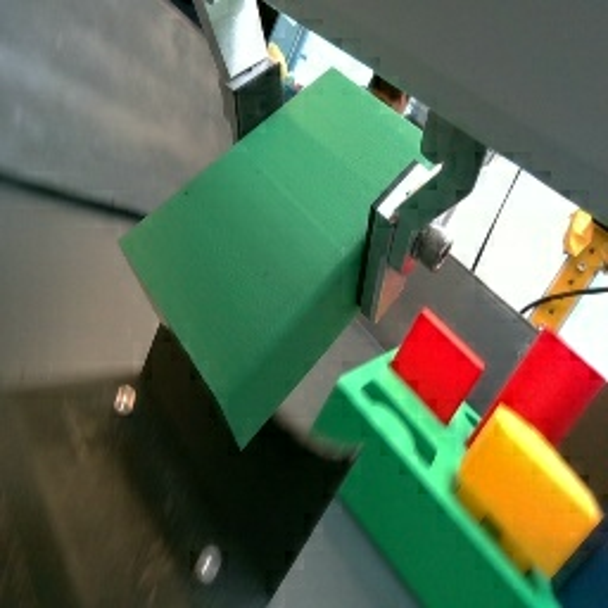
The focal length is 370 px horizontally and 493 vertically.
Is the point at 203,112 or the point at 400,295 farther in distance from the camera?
the point at 400,295

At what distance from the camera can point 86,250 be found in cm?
28.3

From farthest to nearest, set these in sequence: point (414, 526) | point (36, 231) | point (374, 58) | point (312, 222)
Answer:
point (36, 231), point (414, 526), point (312, 222), point (374, 58)

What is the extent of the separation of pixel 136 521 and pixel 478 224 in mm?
1403

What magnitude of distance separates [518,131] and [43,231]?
11.88 inches

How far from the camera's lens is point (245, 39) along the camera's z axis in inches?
5.43

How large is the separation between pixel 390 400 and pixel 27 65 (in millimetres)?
357

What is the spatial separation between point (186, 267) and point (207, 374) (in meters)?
0.029

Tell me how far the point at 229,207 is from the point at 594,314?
1995mm

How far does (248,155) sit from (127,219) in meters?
0.270

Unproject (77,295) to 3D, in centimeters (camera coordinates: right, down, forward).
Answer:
(-14.4, -0.4, 24.1)

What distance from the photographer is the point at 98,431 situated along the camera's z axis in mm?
173

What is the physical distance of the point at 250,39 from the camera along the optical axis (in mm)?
139

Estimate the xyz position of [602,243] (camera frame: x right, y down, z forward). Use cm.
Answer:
(41.9, -6.2, 50.4)

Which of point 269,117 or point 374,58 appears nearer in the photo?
point 374,58

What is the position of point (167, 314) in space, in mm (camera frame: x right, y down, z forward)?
(-38, 2, 110)

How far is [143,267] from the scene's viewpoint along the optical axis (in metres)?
0.117

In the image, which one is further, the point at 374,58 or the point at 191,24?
the point at 191,24

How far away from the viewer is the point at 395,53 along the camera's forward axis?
7.7cm

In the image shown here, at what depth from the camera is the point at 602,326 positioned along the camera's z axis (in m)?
1.599

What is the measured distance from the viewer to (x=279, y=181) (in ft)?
0.422

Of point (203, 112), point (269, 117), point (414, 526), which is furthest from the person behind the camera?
point (203, 112)

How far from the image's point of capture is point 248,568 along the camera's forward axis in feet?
0.559
